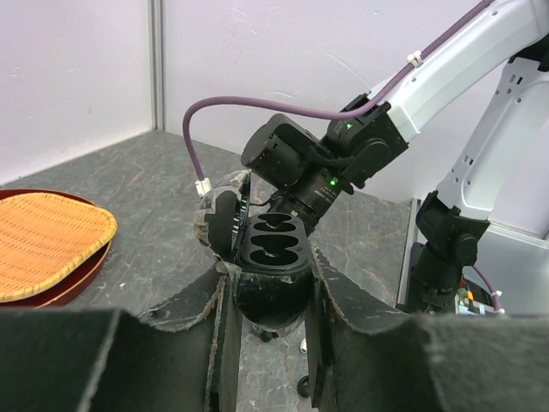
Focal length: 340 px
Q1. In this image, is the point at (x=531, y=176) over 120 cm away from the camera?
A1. No

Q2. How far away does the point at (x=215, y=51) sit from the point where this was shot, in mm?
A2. 847 mm

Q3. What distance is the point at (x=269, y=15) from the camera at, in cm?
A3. 76.0 cm

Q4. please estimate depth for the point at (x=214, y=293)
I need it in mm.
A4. 91 mm

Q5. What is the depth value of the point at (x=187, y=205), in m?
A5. 0.649 m

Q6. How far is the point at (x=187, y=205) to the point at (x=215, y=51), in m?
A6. 0.430 m

